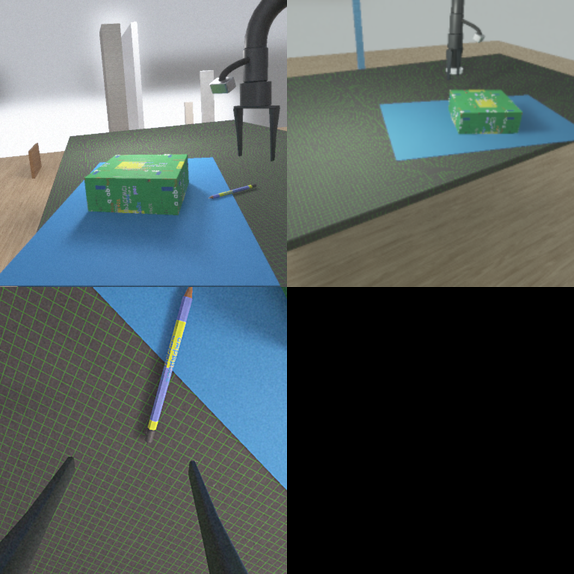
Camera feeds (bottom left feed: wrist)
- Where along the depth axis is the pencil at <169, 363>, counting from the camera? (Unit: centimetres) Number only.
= 23
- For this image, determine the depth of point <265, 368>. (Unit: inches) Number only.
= 9
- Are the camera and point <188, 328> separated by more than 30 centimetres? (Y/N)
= N
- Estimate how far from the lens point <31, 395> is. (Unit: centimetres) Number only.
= 25
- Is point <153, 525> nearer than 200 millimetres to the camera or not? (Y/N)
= N
